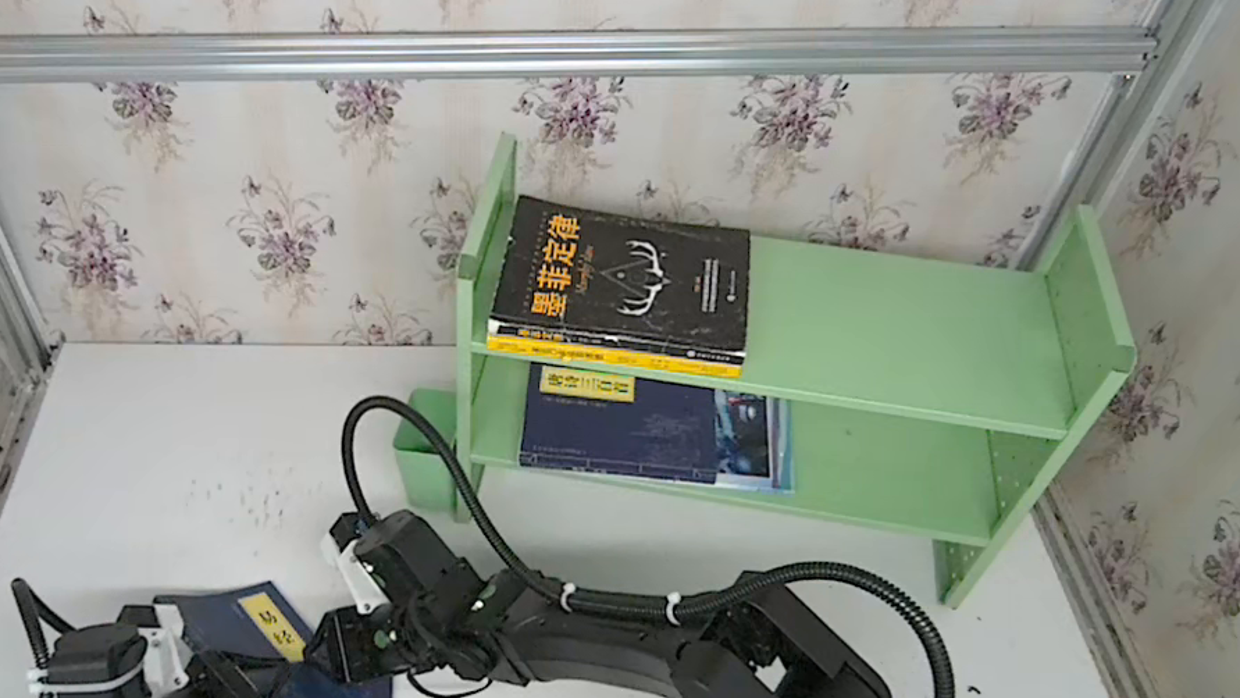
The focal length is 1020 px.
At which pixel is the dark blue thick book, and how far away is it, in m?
(640, 424), 0.977 m
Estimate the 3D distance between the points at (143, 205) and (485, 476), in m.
0.497
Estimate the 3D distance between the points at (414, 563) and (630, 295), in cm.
29.2
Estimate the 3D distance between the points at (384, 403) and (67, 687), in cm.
30.0
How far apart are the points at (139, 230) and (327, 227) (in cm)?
21.5
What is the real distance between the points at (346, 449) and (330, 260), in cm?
42.3
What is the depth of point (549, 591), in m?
0.708
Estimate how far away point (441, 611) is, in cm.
78.3
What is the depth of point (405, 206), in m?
1.158
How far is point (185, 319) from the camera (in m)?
1.246
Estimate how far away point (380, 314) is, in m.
1.246
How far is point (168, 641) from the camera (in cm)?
82.7
